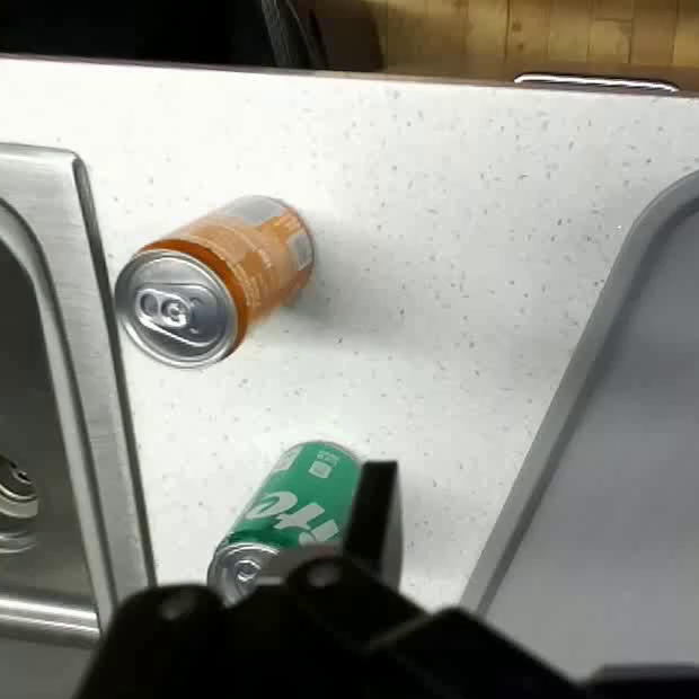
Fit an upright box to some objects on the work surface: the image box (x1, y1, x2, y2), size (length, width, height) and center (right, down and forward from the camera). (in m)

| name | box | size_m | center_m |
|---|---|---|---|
| orange soda can | [114, 196, 315, 368] | [0.058, 0.053, 0.104] | [-0.054, -0.038, 0.404] |

